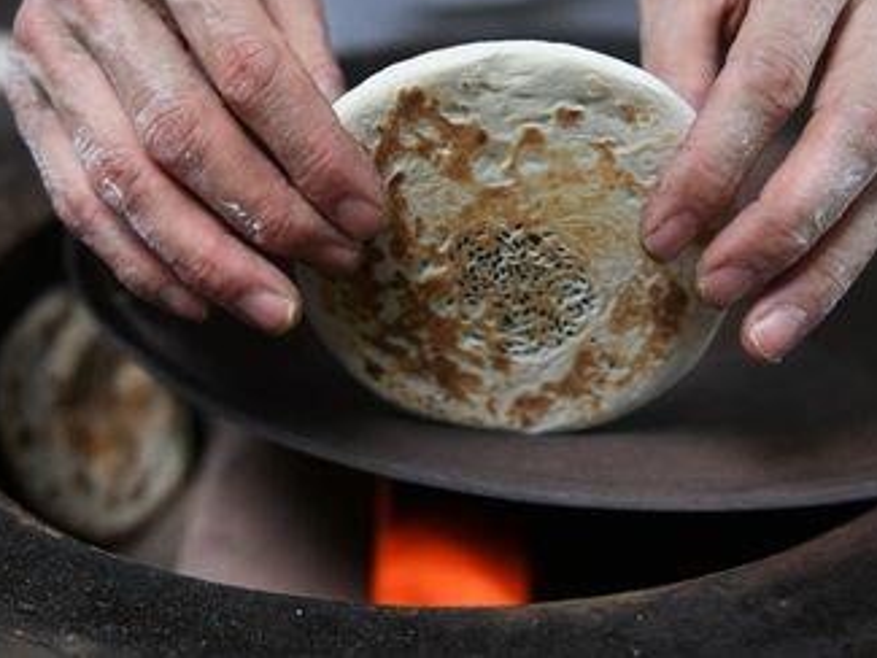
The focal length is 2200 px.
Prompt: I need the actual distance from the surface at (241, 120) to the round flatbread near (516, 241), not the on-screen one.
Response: Going straight from the surface at (241, 120) to the round flatbread near (516, 241) covers 89 mm.

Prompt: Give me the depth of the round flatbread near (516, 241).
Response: The distance from the camera to the round flatbread near (516, 241) is 602 mm.

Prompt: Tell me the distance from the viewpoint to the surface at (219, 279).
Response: The surface at (219, 279) is at a depth of 571 mm.

